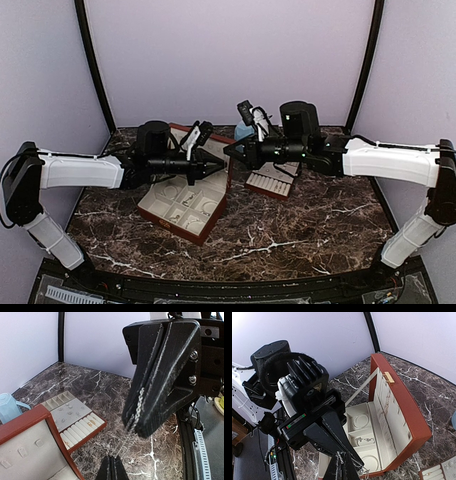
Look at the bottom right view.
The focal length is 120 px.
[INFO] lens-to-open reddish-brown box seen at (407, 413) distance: 5 inches
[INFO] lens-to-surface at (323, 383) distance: 4 inches
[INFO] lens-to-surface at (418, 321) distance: 14 inches
